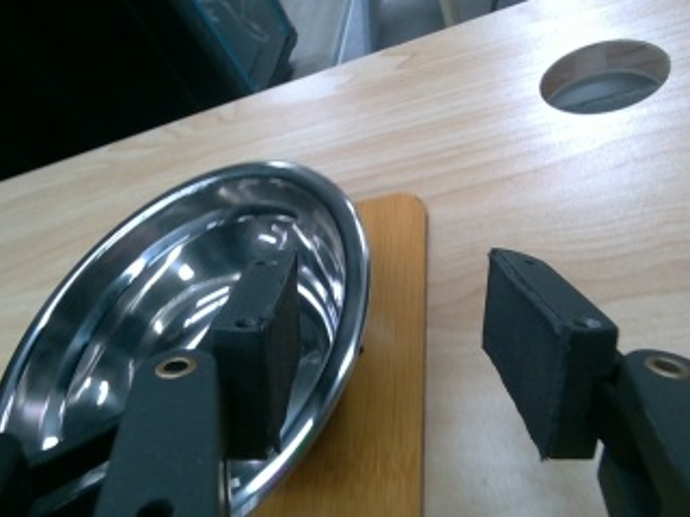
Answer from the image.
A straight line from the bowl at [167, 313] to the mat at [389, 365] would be 9.8 centimetres long.
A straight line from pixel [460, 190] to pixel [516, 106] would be 5.3 centimetres long.
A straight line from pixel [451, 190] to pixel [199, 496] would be 17.0 centimetres long.
